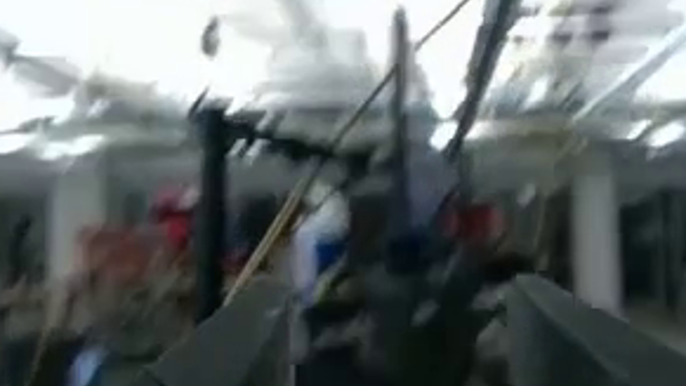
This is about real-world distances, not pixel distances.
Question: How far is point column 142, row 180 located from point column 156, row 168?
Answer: distance from point column 142, row 180 to point column 156, row 168 is roughly 0.10 meters

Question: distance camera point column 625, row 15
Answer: The range from the camera to point column 625, row 15 is 3.99 meters.

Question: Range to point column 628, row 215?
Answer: Point column 628, row 215 is at a depth of 4.35 meters.

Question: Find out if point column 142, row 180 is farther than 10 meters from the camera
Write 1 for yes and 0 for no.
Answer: 0

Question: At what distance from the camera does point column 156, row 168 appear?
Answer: The distance between the lens and point column 156, row 168 is 4.40 meters.

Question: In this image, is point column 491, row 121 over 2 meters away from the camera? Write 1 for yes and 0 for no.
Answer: 1

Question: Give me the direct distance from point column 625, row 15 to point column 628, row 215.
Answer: The distance separating point column 625, row 15 and point column 628, row 215 is roughly 1.13 meters.

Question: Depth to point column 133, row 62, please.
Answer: In this image, the depth of point column 133, row 62 is roughly 4.45 meters.

